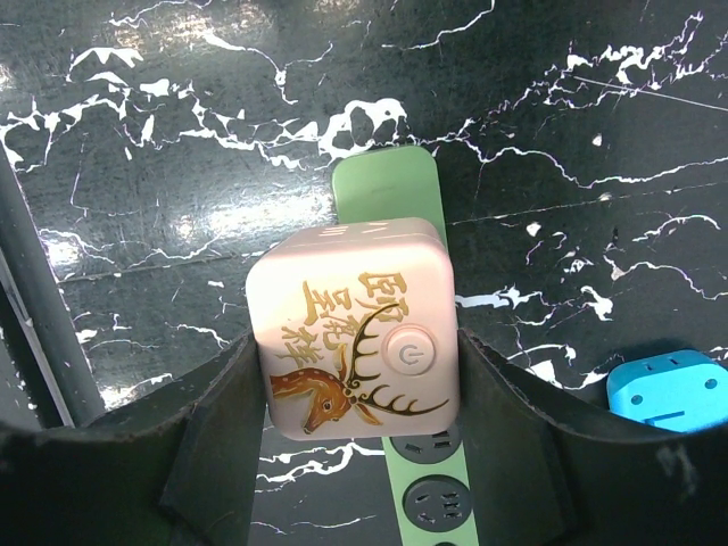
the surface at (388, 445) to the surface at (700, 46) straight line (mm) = 231
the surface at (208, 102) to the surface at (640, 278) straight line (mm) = 229
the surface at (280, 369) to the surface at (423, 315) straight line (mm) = 42
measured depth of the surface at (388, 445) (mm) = 226
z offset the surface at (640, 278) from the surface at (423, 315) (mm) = 105
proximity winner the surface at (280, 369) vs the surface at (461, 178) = surface at (280, 369)
